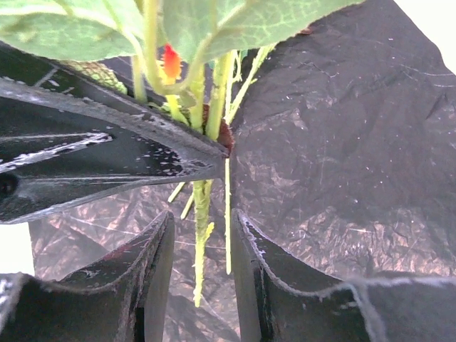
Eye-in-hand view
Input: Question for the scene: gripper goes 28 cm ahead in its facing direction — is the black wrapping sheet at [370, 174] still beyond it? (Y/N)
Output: N
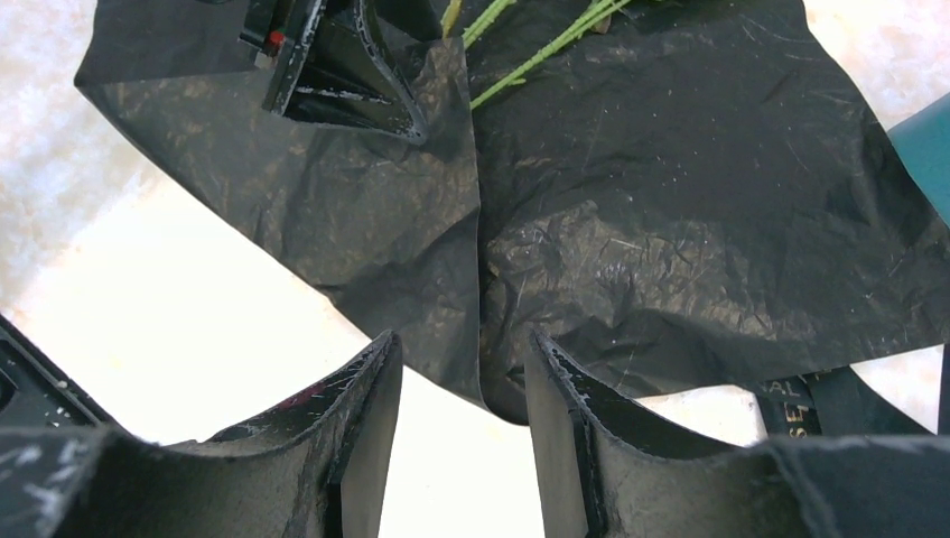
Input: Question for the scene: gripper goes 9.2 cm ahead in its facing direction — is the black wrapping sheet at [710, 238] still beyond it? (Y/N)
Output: Y
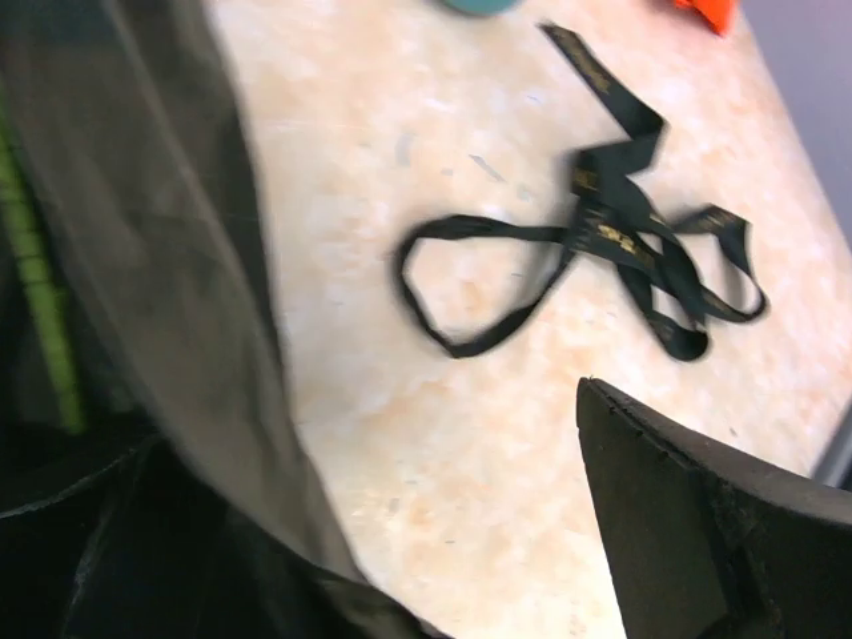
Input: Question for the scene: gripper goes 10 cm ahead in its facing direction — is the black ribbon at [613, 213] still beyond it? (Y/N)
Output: Y
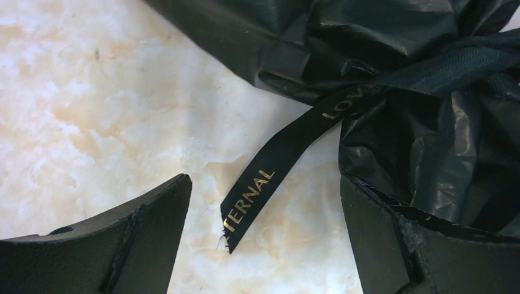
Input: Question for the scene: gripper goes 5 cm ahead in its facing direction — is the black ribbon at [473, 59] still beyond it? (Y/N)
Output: N
